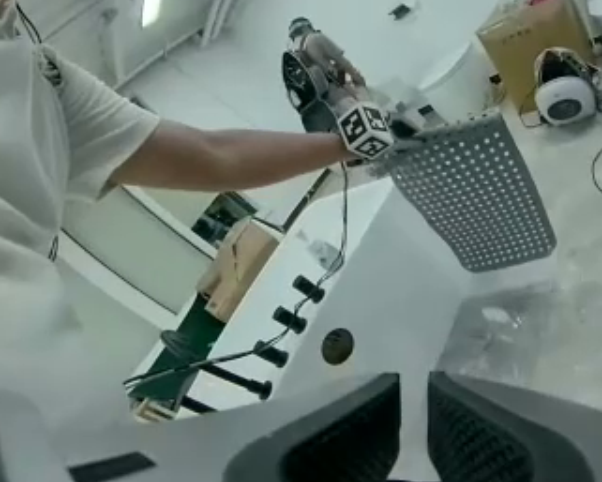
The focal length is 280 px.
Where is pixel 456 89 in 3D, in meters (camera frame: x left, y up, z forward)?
(-1.102, 1.195, 1.783)

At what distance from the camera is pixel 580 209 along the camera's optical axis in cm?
75.0

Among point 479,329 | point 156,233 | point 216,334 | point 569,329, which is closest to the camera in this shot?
point 569,329

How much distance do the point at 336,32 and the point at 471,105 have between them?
174.8 centimetres

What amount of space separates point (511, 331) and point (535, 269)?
268 millimetres

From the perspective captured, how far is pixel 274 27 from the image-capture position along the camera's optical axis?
3139 millimetres

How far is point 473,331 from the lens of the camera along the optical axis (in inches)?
35.69

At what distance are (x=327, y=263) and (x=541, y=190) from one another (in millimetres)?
1070

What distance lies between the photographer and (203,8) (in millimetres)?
3085

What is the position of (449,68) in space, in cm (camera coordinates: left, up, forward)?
(-102.0, 134.1, 174.6)

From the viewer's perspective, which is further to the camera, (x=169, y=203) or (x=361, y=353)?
(x=169, y=203)

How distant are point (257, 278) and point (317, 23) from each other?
2.853m

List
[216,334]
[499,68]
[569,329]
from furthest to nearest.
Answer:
[216,334]
[499,68]
[569,329]

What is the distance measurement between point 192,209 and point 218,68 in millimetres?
1859

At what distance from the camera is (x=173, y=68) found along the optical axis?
344.6cm

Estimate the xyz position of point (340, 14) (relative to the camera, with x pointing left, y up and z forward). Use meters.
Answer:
(-0.223, 2.311, 2.491)

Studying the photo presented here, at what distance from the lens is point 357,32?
8.330ft

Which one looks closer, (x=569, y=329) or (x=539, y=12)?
(x=569, y=329)

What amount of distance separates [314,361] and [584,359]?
79.3cm

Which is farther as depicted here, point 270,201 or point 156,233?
point 270,201

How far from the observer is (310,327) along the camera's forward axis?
2.525 feet

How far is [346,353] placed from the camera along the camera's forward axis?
806 millimetres

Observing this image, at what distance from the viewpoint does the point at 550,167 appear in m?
0.994
